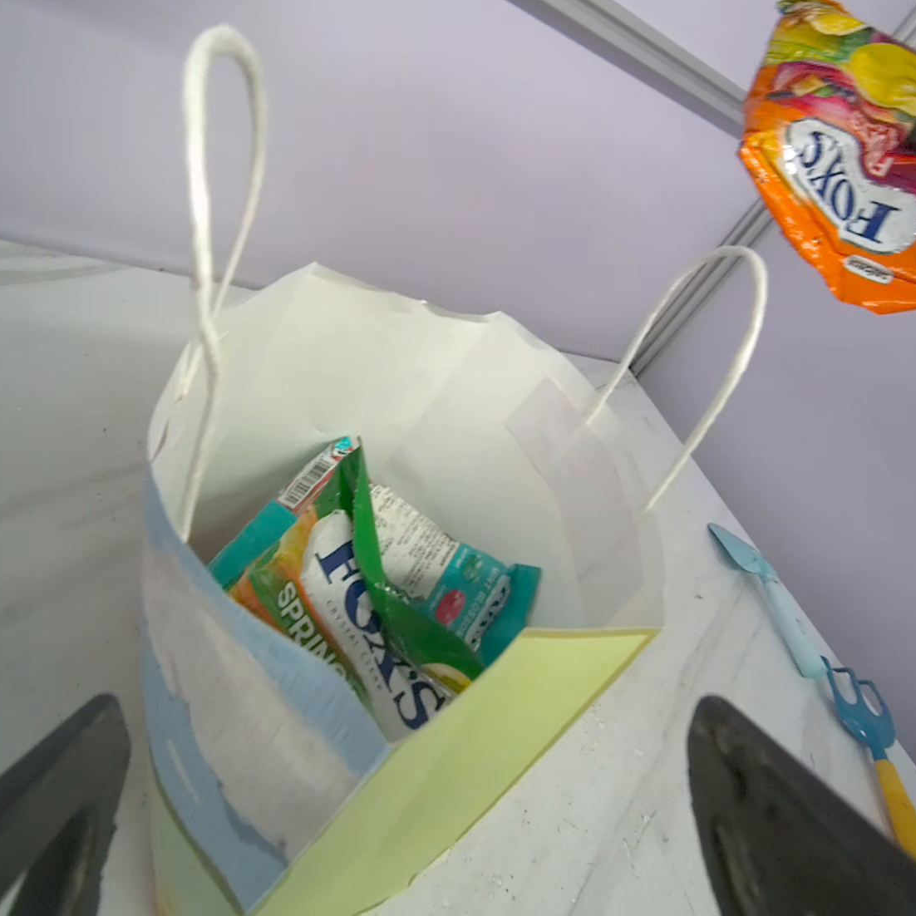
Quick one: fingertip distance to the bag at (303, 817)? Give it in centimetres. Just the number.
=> 7.0
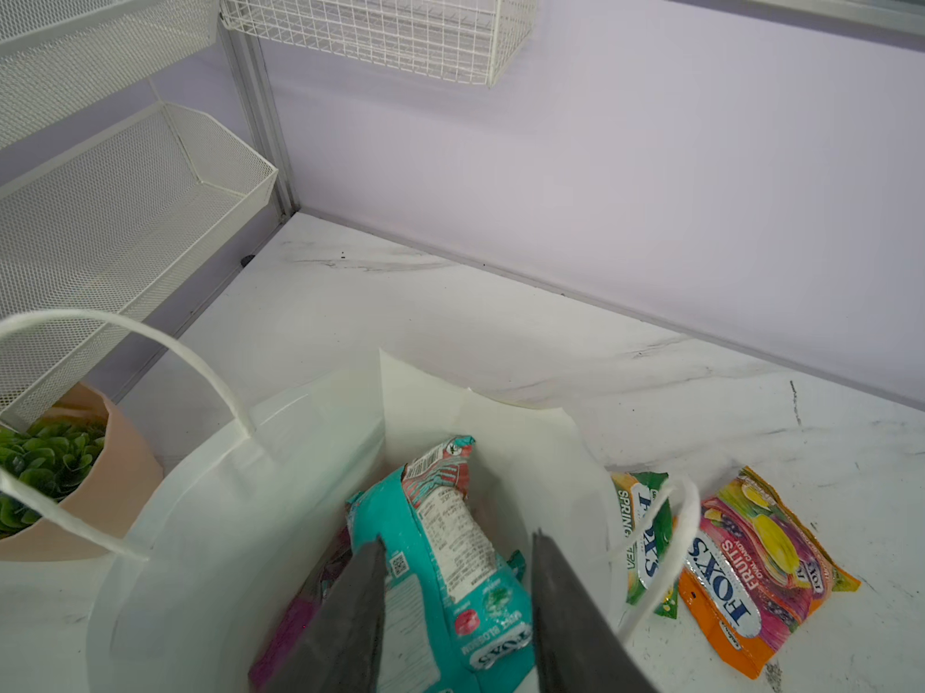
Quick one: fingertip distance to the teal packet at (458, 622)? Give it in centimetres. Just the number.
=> 17.5
